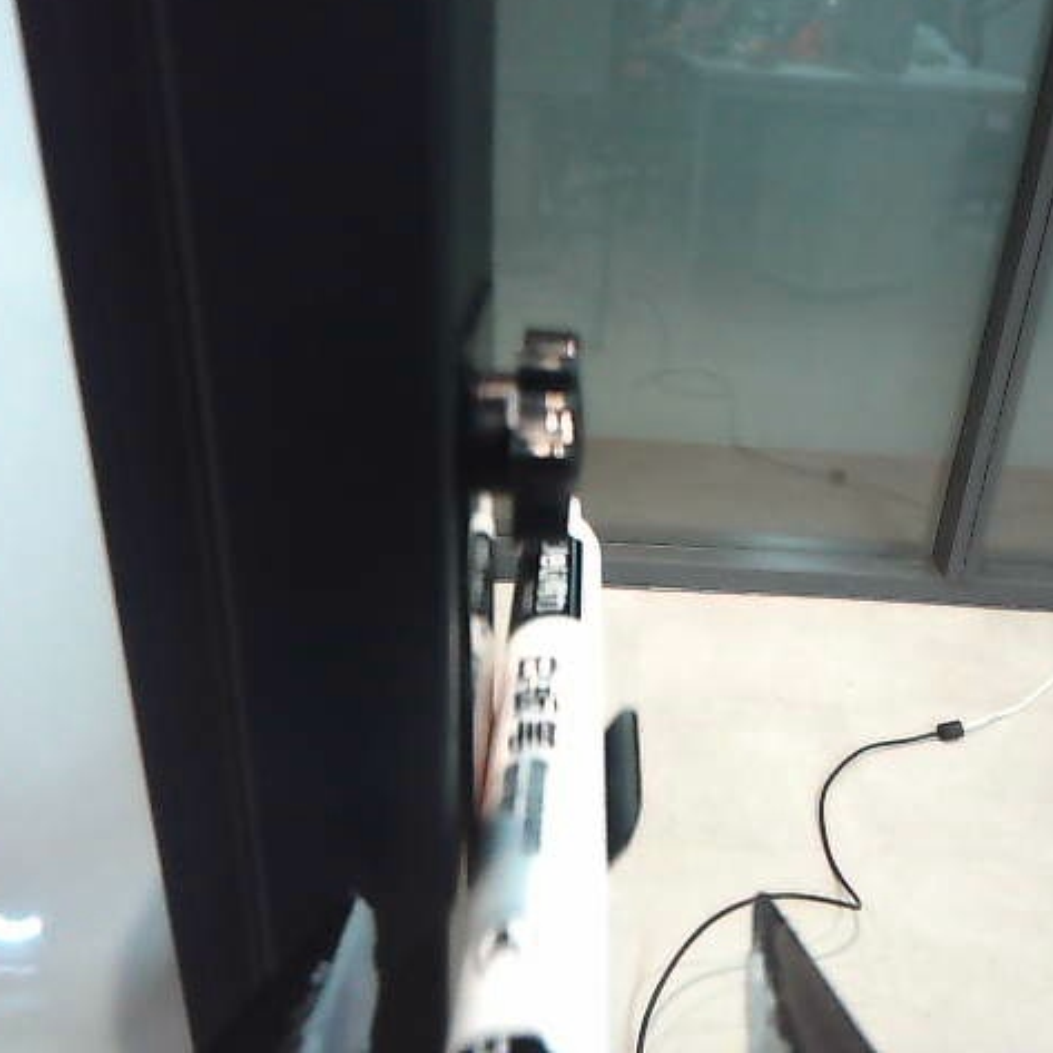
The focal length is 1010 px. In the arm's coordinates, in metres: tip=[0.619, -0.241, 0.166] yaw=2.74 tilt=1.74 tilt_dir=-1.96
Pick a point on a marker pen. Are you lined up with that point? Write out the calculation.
Marker pen: pixel (539, 764)
Spot straight below the gripper: (561, 960)
Error right in the picture ≈ -0.006 m
Error up in the picture ≈ 0.027 m
Picture right, in the arm's axes = (cos(yaw), sin(yaw)) = (cos(2.74), sin(2.74)) = (-0.920, 0.391)
Picture up, in the arm's axes = (-sin(yaw), cos(yaw)) = (-0.391, -0.920)
Move = error right · picture right + error up · picture up = -0.006 · (-0.920, 0.391) + 0.027 · (-0.391, -0.920) = (-0.005, -0.027) m
Goal = tip + move = (0.619, -0.241) + (-0.005, -0.027) = (0.614, -0.268) m
Length of the move = √((-0.005)² + (-0.027)²) = 0.027 m
Lined up (within 0.02 m)? 0.027 ≥ 0.02, so no
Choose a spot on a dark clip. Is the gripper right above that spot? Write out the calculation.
Dark clip: pixel (524, 419)
Spot straight below the gripper: (561, 960)
Error right in the picture ≈ -0.008 m
Error up in the picture ≈ 0.018 m
Picture right, in the arm's axes = (cos(yaw), sin(yaw)) = (cos(2.74), sin(2.74)) = (-0.920, 0.391)
Picture up, in the arm's axes = (-sin(yaw), cos(yaw)) = (-0.391, -0.920)
Move = error right · picture right + error up · picture up = -0.008 · (-0.920, 0.391) + 0.018 · (-0.391, -0.920) = (0.000, -0.020) m
Goal = tip + move = (0.619, -0.241) + (0.000, -0.020) = (0.619, -0.261) m
Length of the move = √(0.000² + (-0.020)²) = 0.02000 m
Lined up (within 0.02 m)? 0.02000 ≥ 0.02, so no
